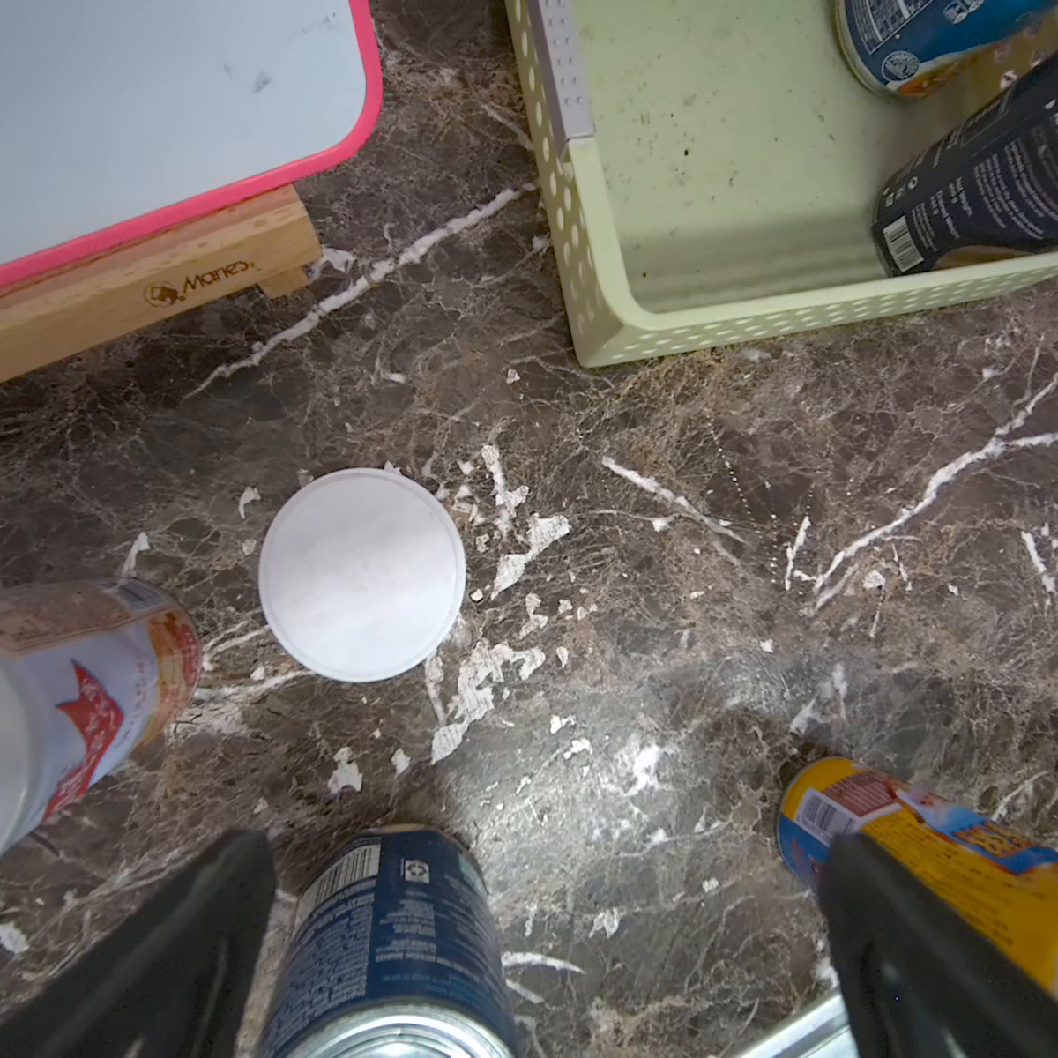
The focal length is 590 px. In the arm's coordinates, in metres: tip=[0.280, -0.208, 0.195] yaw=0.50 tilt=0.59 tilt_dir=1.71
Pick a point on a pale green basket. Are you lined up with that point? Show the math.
Pale green basket: at (719, 152)
Where the gripper would land: (452, 677)
Gap right in the image ≈ 0.134 m
Gap up in the image ≈ 0.249 m
Image right, in the arm's axes = (cos(yaw), sin(yaw)) = (cos(0.50), sin(0.50)) = (0.878, 0.479)
Image up, in the arm's axes = (-sin(yaw), cos(yaw)) = (-0.479, 0.878)
Move = gap right · image right + gap up · image up = 0.134 · (0.878, 0.479) + 0.249 · (-0.479, 0.878) = (-0.002, 0.283) m
Target = tip + move = (0.280, -0.208) + (-0.002, 0.283) = (0.278, 0.075) m
Length of the move = √((-0.002)² + 0.283²) = 0.283 m
Lined up (within 0.02 m)? 0.283 ≥ 0.02, so no
